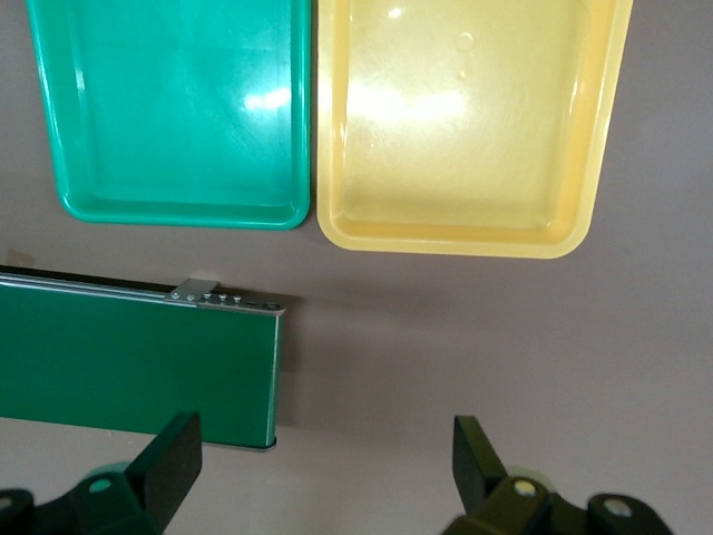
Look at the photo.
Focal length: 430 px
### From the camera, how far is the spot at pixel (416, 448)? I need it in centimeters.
52.3 centimeters.

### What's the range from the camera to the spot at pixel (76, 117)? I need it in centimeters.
42.1 centimeters.

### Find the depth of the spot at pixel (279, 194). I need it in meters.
0.441 meters.

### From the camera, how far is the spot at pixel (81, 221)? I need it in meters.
0.434 meters.

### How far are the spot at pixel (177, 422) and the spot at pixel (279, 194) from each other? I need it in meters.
0.328 meters.

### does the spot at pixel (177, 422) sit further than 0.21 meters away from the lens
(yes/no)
No.

